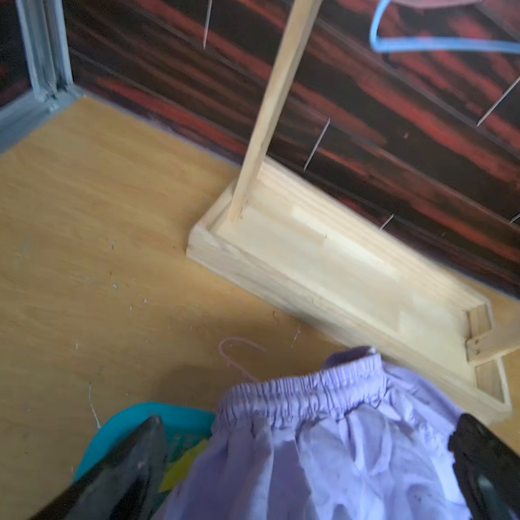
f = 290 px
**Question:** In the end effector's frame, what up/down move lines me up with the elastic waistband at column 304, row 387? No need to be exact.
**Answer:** Move 11 cm down.

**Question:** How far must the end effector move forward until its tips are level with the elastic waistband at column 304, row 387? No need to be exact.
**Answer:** About 11 cm, forward only.

